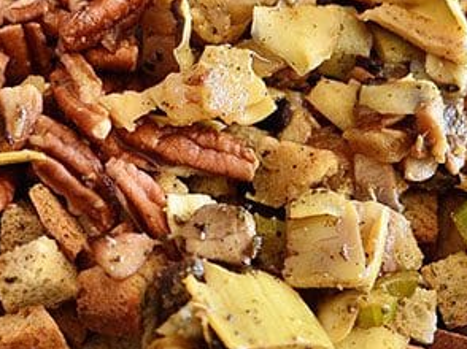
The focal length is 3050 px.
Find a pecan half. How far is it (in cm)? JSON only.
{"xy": [108, 11], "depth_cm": 62.6}
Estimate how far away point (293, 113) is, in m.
0.622
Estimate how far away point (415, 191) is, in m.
0.623
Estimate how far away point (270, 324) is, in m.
0.580
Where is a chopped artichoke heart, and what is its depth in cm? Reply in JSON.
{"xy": [200, 92], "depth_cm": 60.8}
